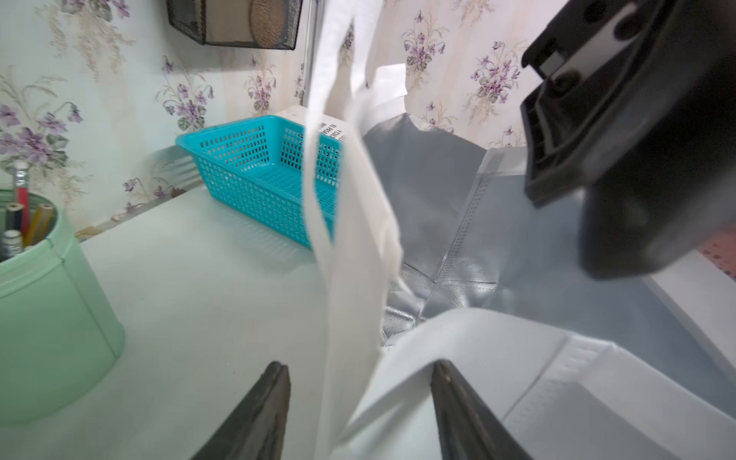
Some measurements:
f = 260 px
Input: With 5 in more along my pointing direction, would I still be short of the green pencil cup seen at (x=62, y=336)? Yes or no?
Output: no
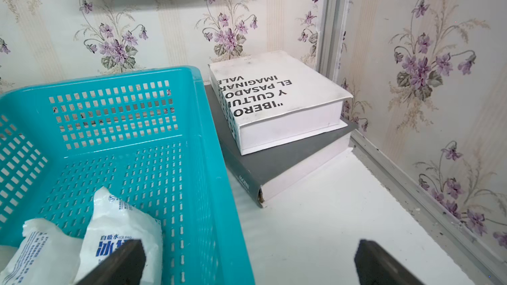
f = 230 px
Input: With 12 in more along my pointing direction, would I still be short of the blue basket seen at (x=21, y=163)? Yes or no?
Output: no
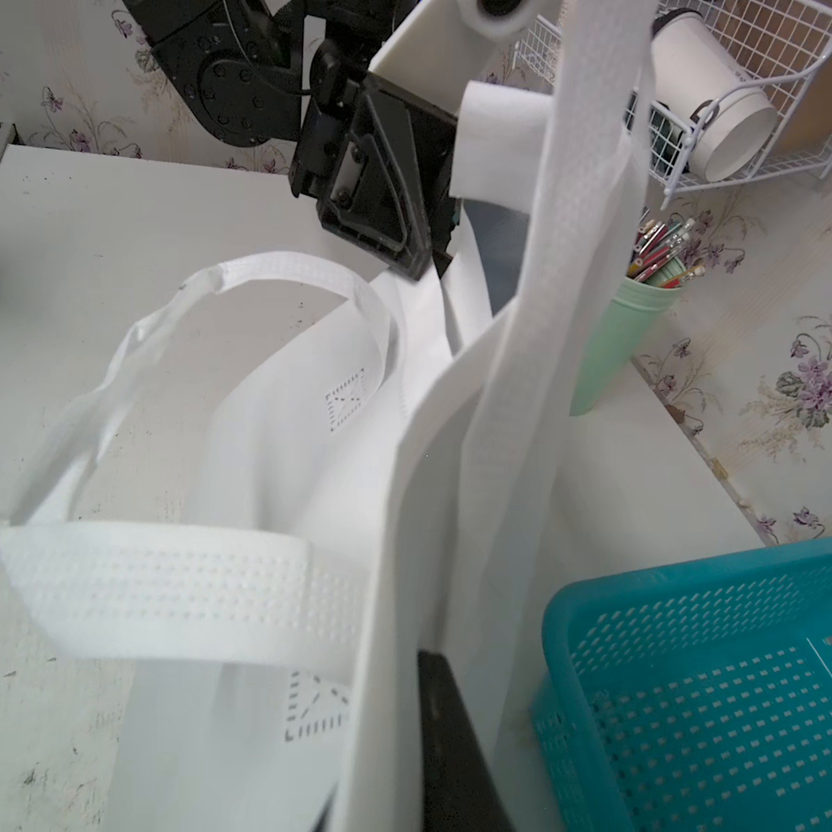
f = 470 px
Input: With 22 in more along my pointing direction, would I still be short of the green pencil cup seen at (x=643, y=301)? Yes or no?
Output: no
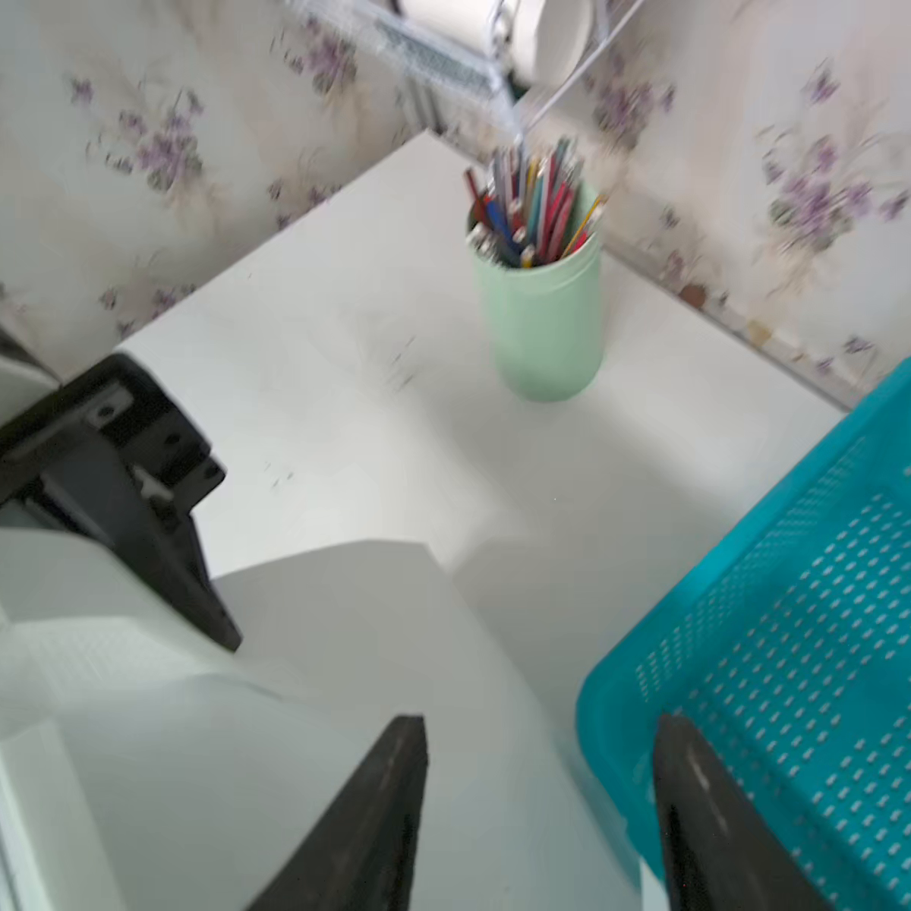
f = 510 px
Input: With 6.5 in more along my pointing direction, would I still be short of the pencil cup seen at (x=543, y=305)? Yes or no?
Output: yes
